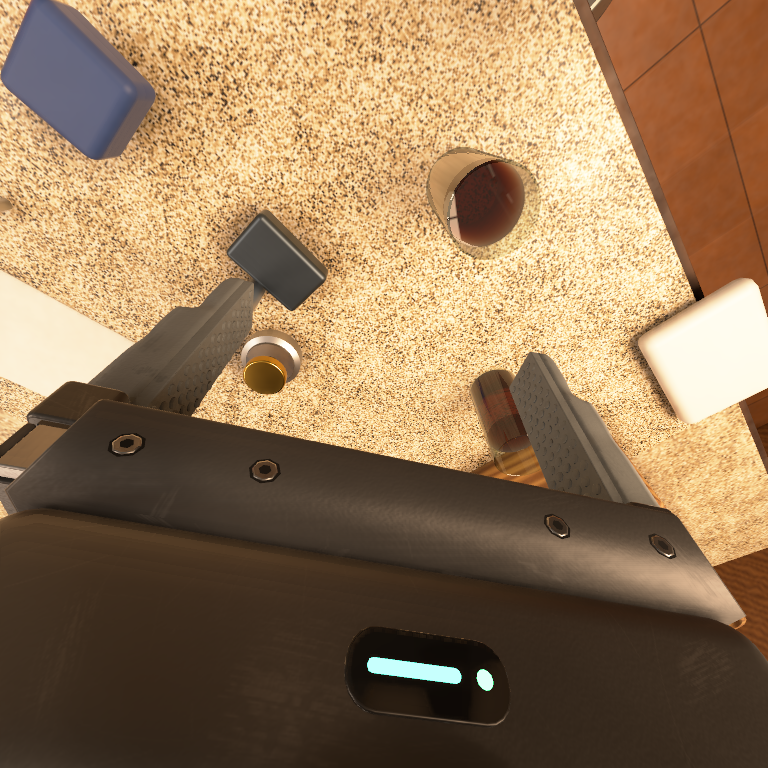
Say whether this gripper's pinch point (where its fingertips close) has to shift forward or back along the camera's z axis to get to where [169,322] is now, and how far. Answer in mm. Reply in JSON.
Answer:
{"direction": "back", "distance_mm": 47}

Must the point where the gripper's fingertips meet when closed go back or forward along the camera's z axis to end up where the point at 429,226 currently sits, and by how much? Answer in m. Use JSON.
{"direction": "forward", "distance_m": 0.394}

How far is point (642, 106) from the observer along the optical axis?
1243mm

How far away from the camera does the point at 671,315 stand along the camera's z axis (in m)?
0.64

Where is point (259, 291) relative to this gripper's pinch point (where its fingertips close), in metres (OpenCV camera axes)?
(-0.175, -0.110, 0.364)

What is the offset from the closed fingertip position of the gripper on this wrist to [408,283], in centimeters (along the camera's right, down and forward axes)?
(3.6, -14.2, 44.3)

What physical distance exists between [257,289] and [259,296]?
10 millimetres

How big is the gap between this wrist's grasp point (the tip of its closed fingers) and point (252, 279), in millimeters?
443

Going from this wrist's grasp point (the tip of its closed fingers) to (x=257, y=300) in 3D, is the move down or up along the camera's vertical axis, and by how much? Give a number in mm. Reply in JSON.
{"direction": "up", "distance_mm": 95}

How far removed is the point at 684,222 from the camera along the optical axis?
4.797 feet

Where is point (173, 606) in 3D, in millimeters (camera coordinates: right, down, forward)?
(-23, 24, 41)

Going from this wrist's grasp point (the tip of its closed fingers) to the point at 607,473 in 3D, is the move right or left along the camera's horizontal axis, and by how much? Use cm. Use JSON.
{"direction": "right", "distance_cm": 5.7}

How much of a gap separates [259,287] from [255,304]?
40 millimetres

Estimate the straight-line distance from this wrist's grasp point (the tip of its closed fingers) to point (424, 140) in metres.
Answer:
0.45

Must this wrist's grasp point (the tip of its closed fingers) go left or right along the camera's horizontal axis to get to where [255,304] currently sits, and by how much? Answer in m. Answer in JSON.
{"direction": "left", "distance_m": 0.174}

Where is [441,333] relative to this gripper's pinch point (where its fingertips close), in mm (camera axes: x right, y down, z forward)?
(97, -70, 497)

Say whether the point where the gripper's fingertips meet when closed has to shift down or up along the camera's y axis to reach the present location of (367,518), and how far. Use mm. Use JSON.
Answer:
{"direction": "down", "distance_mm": 39}

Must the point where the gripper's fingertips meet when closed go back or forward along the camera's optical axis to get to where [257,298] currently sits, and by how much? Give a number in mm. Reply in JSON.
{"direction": "forward", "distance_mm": 353}

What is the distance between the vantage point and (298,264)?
51.3cm
